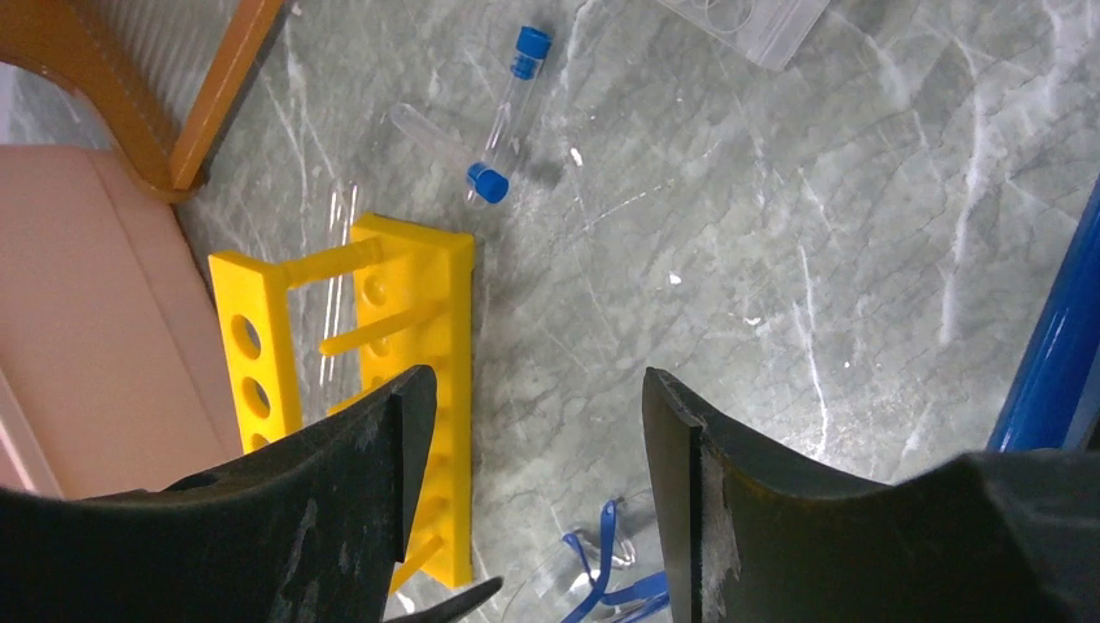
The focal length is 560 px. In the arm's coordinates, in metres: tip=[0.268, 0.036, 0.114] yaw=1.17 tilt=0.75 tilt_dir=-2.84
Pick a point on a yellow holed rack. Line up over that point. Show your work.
Yellow holed rack: pixel (406, 260)
Going straight down, the gripper lands at: (678, 283)
Gap right in the image ≈ -0.142 m
Gap up in the image ≈ -0.004 m
Image right, in the arm's axes = (cos(yaw), sin(yaw)) = (cos(1.17), sin(1.17)) = (0.390, 0.921)
Image up, in the arm's axes = (-sin(yaw), cos(yaw)) = (-0.921, 0.390)
Move = gap right · image right + gap up · image up = -0.142 · (0.390, 0.921) + (-0.004) · (-0.921, 0.390) = (-0.052, -0.132) m
Goal = tip + move = (0.268, 0.036) + (-0.052, -0.132) = (0.216, -0.096) m
Length of the move = √((-0.052)² + (-0.132)²) = 0.142 m
Lined up before moving (within 0.02 m)? 0.142 ≥ 0.02, so no
